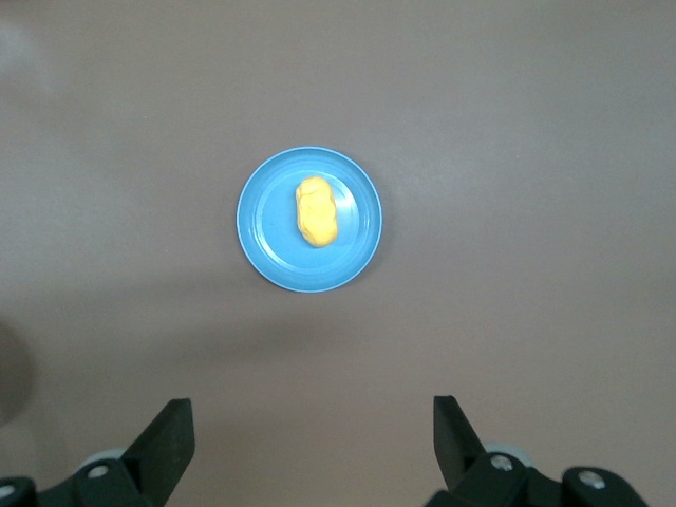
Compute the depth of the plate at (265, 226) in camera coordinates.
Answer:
0.568 m
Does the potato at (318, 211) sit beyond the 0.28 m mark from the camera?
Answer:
yes
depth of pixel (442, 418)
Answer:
0.134 m
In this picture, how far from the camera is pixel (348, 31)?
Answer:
0.552 m
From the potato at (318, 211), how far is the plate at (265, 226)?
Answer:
0.093 m
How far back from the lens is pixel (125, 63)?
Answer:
0.558 m
